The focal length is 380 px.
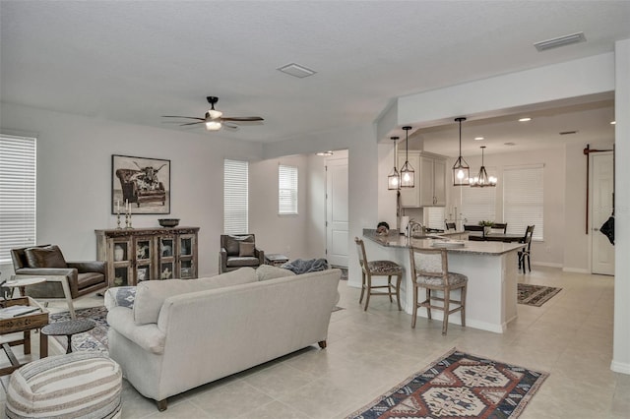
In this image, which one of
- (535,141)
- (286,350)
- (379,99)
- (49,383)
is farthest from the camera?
(535,141)

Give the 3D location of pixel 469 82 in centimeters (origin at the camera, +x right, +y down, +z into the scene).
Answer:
(171, -142, 419)

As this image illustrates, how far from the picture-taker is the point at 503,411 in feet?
8.39

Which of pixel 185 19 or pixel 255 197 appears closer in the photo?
pixel 185 19

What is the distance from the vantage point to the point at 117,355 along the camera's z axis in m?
2.96

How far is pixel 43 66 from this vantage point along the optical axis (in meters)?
3.74

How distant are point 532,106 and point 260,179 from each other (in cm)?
555

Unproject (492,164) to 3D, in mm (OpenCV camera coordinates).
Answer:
(4512, -1137, 9562)

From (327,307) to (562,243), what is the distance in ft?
24.5

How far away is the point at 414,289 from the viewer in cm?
436

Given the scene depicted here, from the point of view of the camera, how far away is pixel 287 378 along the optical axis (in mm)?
3066

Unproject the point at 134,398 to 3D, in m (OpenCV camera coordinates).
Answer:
(-1.32, 1.38, 2.75)

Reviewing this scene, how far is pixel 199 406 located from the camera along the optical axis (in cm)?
263

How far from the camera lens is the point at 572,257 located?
26.8 feet

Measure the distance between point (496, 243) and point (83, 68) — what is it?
5426mm

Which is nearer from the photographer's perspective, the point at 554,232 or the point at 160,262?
the point at 160,262

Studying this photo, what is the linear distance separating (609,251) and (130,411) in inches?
348

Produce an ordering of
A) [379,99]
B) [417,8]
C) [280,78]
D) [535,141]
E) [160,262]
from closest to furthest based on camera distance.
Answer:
[417,8] → [280,78] → [379,99] → [160,262] → [535,141]

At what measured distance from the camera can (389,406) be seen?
261 centimetres

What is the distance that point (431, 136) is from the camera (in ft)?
24.2

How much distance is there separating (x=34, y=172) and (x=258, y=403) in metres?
4.85

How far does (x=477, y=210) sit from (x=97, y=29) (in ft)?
30.3

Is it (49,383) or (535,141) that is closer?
(49,383)
